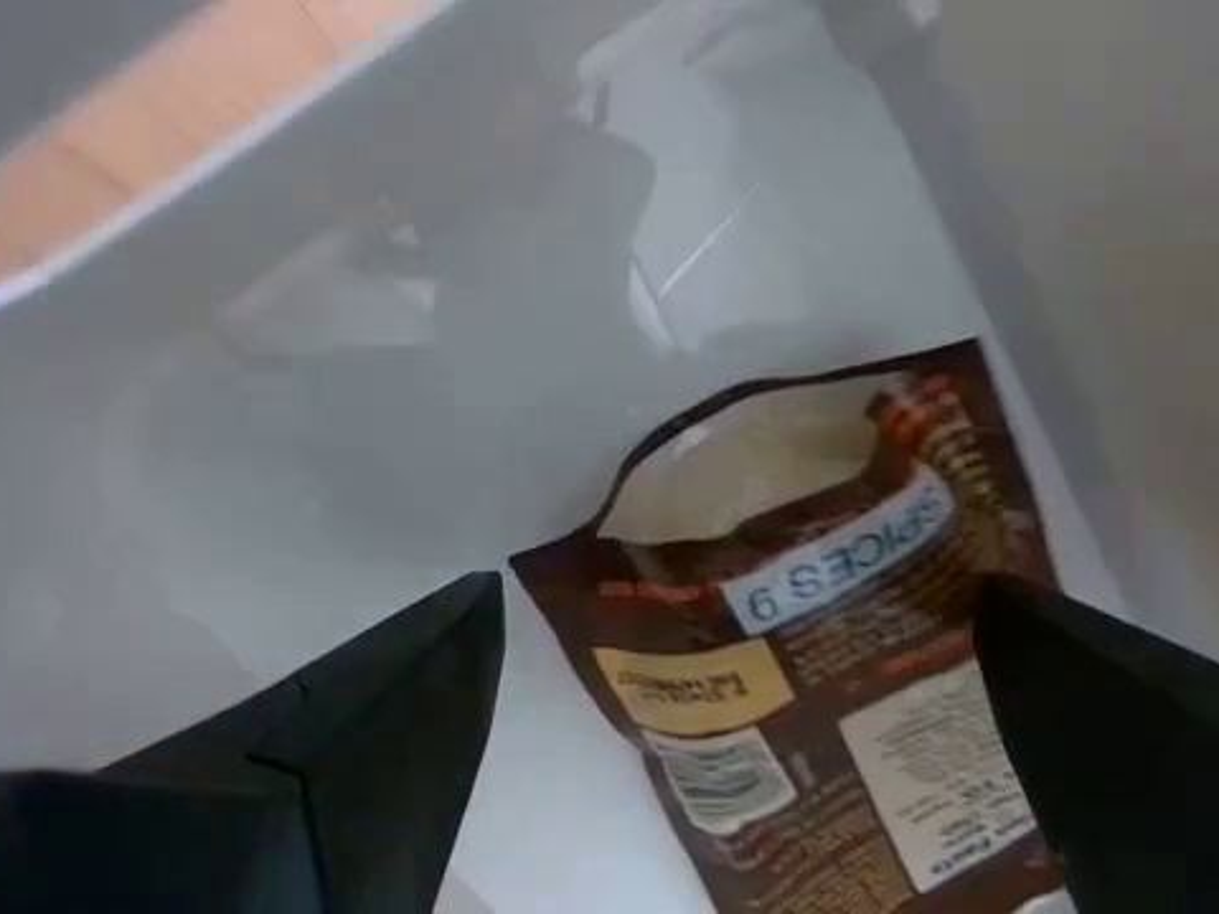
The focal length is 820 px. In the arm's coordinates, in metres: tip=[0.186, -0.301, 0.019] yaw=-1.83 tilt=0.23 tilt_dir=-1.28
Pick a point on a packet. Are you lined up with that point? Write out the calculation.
Packet: at (819, 668)
Where the gripper would land: (739, 600)
Gap right in the image ~ 0.011 m
Gap up in the image ~ -0.011 m
Image right, in the arm's axes = (cos(yaw), sin(yaw)) = (cos(-1.83), sin(-1.83)) = (-0.256, -0.967)
Image up, in the arm's axes = (-sin(yaw), cos(yaw)) = (0.967, -0.256)
Move = gap right * image right + gap up * image up = 0.011 * (-0.256, -0.967) + (-0.011) * (0.967, -0.256) = (-0.013, -0.008) m
Target = tip + move = (0.186, -0.301) + (-0.013, -0.008) = (0.173, -0.309) m
Distance to move = sqrt((-0.013)**2 + (-0.008)**2) = 0.015 m
Lined up (within 0.02 m)? 0.015 < 0.02, so yes
